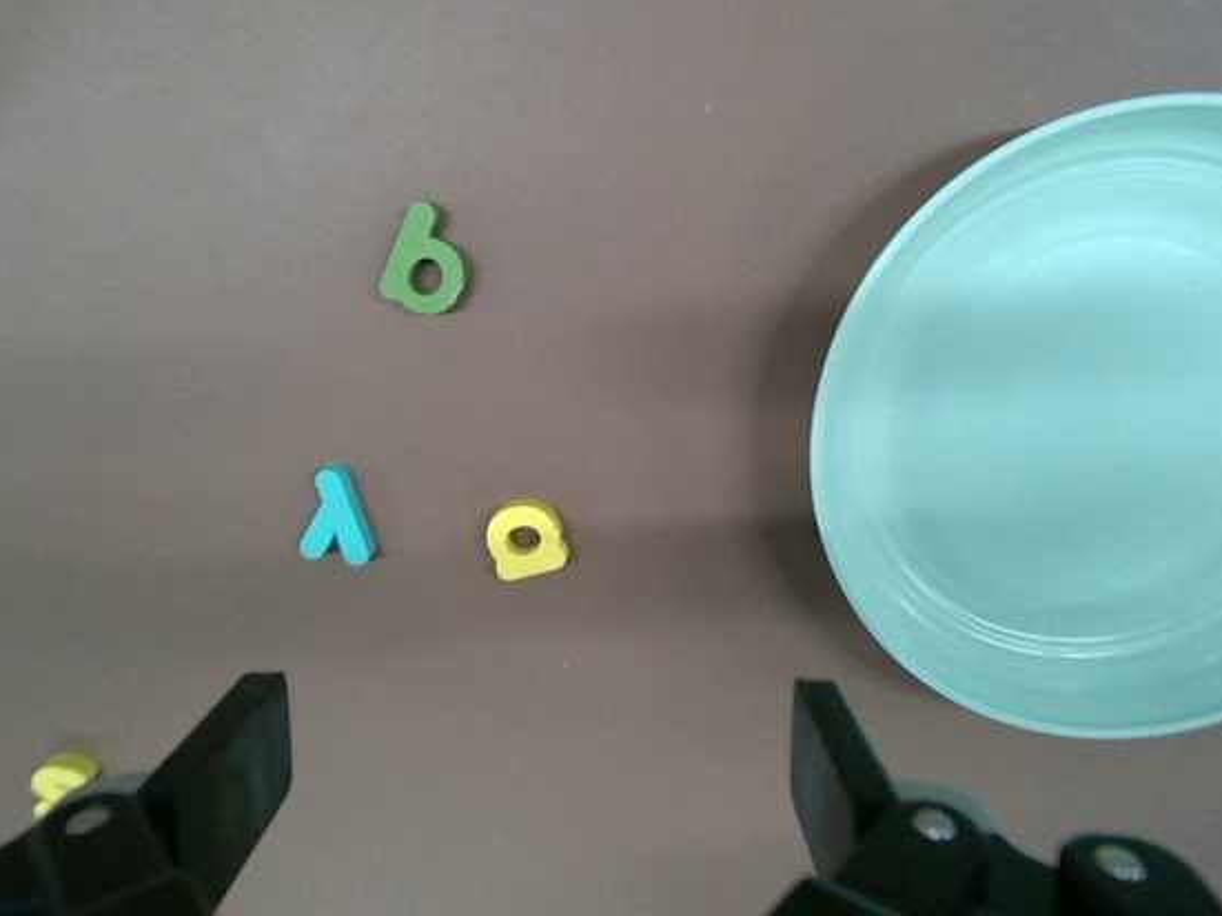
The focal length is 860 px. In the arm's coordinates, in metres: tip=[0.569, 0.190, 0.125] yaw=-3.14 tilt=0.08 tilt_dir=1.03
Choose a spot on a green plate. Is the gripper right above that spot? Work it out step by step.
Green plate: pixel (1090, 415)
Going straight down, the gripper lands at: (584, 494)
Offset right in the picture ~ 0.163 m
Offset up in the picture ~ 0.027 m
Picture right, in the arm's axes = (cos(yaw), sin(yaw)) = (cos(-3.14), sin(-3.14)) = (-1.000, -0.002)
Picture up, in the arm's axes = (-sin(yaw), cos(yaw)) = (0.002, -1.000)
Move = offset right * picture right + offset up * picture up = 0.163 * (-1.000, -0.002) + 0.027 * (0.002, -1.000) = (-0.163, -0.027) m
New position = tip + move = (0.569, 0.190) + (-0.163, -0.027) = (0.406, 0.163) m
Distance to move = sqrt((-0.163)**2 + (-0.027)**2) = 0.165 m
Lined up (within 0.02 m)? 0.165 >= 0.02, so no
